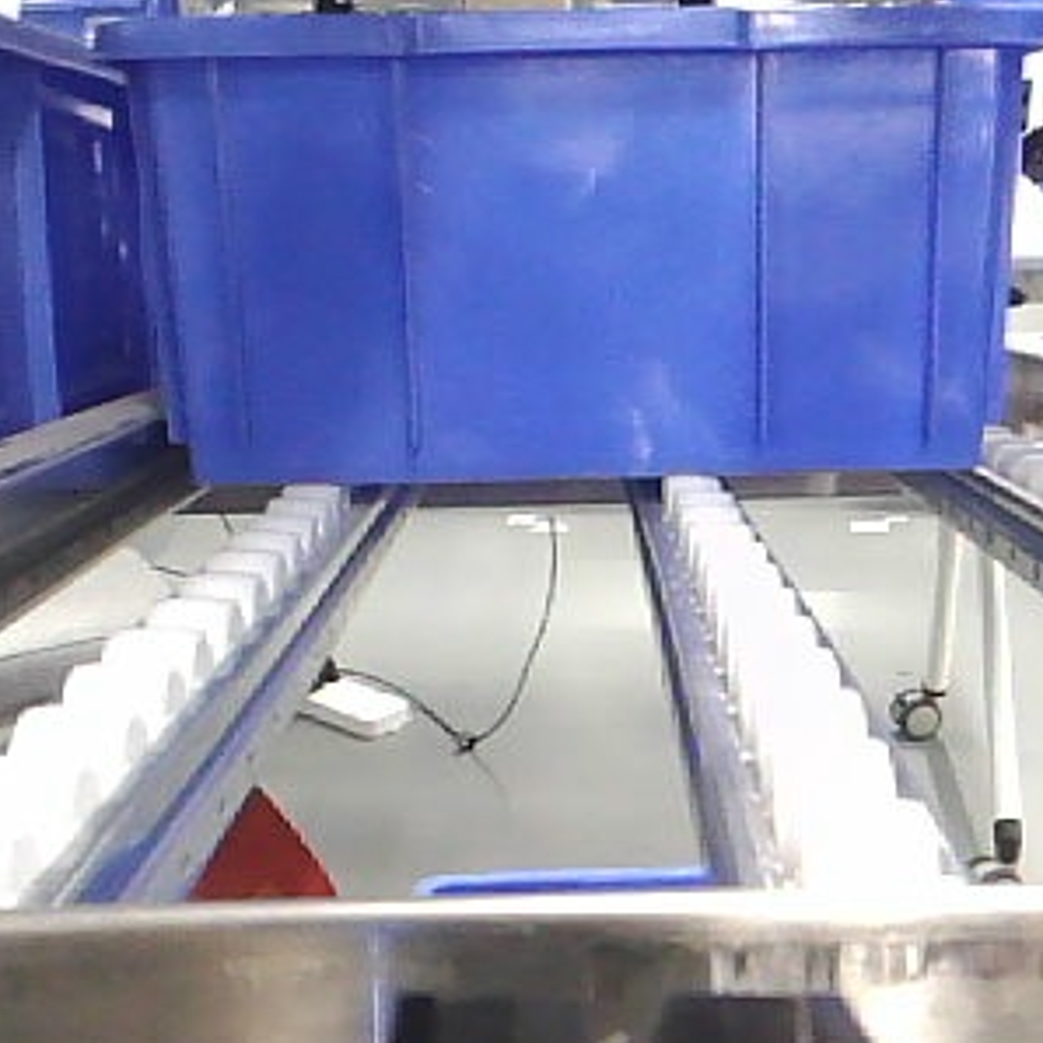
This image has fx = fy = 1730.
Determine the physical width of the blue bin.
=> Best guess: 17.9 cm.
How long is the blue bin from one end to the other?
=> Best guess, 34.6 cm.
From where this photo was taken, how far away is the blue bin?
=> The blue bin sits about 67.8 cm away.
